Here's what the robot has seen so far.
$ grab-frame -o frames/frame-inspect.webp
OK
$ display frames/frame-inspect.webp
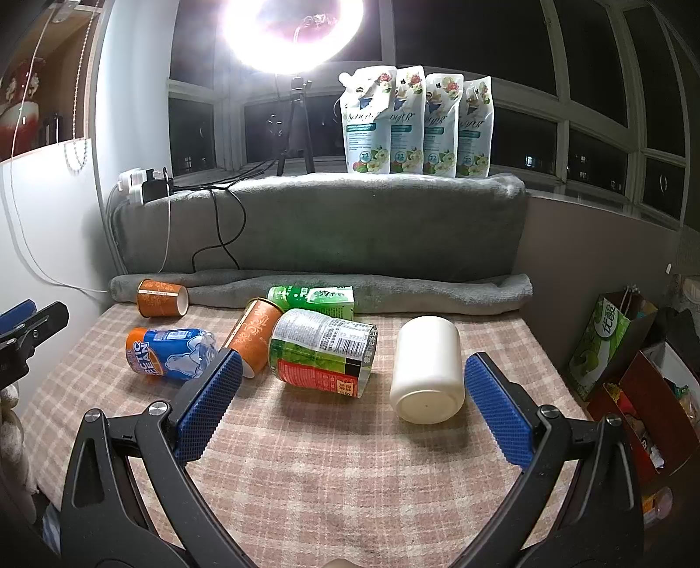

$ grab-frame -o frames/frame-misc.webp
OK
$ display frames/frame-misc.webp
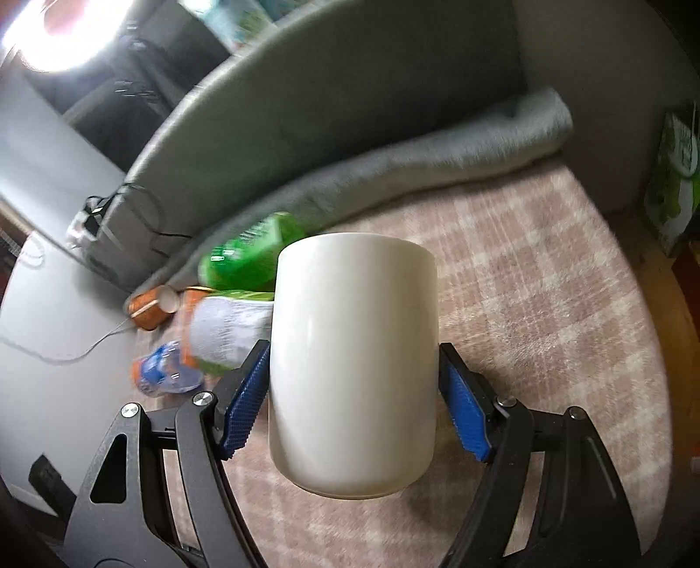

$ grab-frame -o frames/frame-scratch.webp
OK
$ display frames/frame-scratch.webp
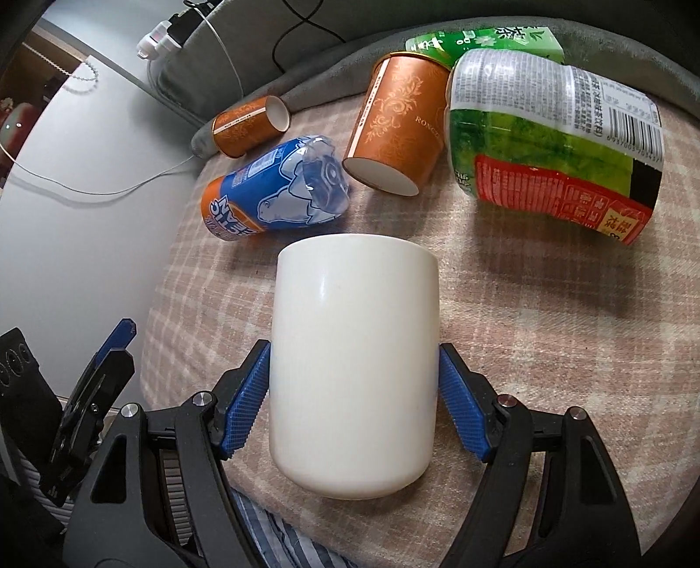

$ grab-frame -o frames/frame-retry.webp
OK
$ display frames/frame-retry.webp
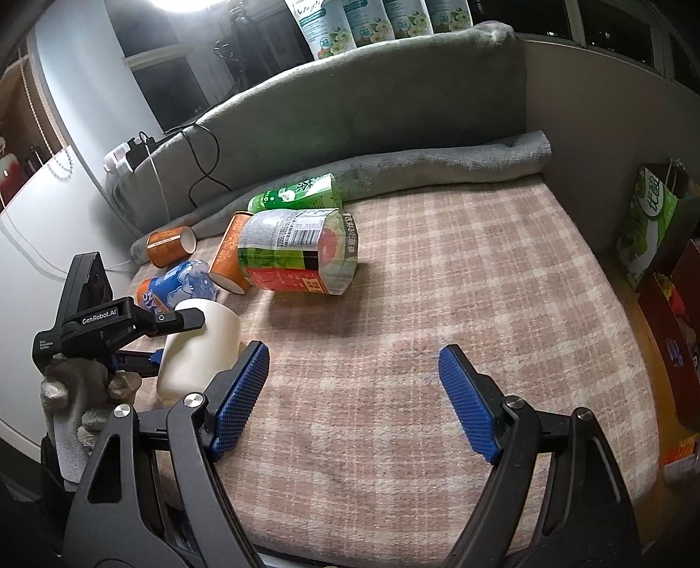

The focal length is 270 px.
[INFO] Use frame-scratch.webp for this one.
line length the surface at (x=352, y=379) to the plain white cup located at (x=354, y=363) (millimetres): 5
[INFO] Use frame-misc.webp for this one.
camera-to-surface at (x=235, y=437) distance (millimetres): 67
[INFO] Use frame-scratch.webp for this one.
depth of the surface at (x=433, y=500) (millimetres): 99
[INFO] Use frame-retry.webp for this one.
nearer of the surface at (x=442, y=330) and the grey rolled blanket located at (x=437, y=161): surface at (x=442, y=330)
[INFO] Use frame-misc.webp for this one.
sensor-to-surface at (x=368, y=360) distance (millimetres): 80
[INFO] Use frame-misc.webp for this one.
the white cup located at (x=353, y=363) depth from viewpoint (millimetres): 80
